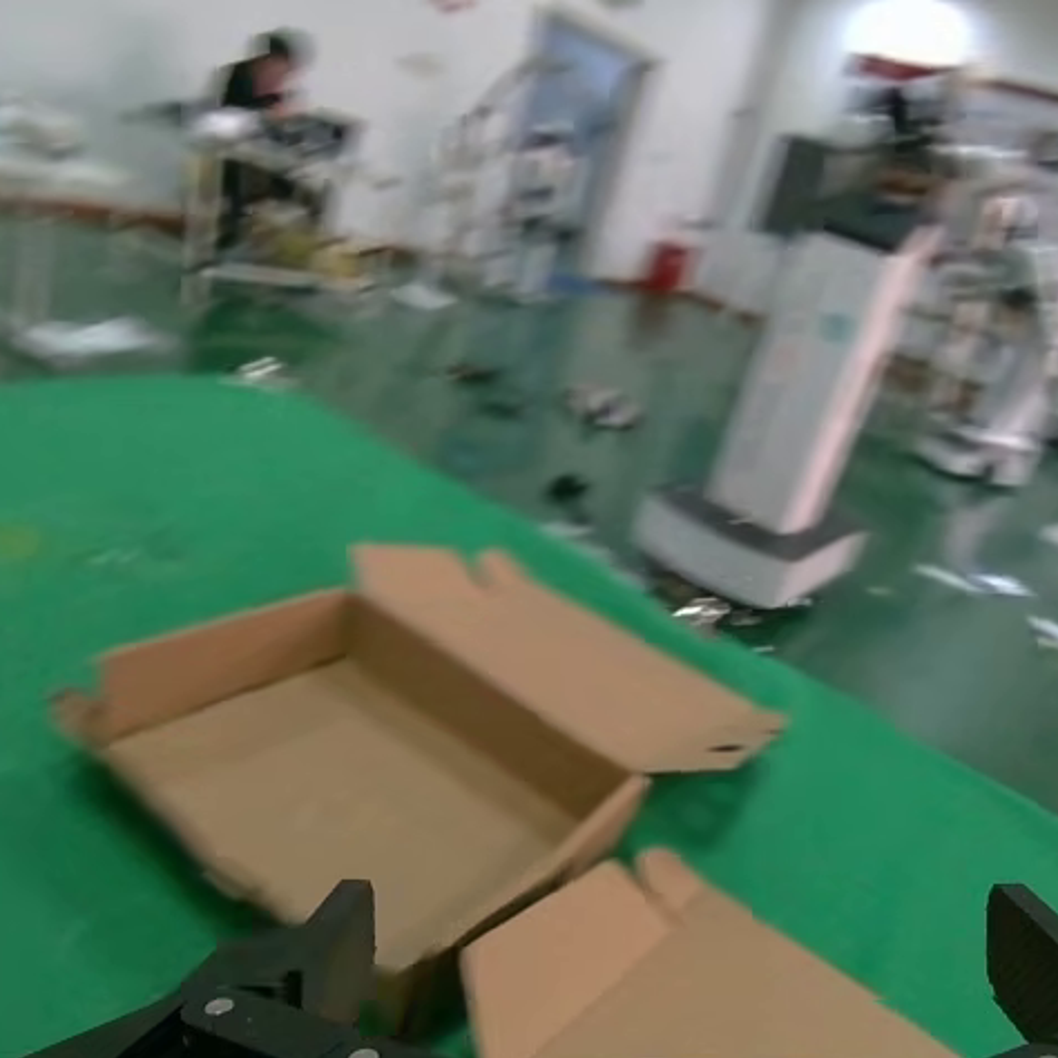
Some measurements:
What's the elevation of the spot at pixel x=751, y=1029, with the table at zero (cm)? 1.6 cm
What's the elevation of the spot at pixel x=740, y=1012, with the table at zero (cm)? 1.6 cm
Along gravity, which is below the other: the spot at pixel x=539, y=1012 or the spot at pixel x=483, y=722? the spot at pixel x=483, y=722
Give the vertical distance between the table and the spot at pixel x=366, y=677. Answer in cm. 0.0 cm
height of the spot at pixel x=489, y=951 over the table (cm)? 6.1 cm
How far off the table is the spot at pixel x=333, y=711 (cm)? 0.0 cm
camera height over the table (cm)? 35.7 cm
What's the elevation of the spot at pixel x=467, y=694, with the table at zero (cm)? 3.2 cm
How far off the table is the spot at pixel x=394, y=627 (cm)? 4.5 cm
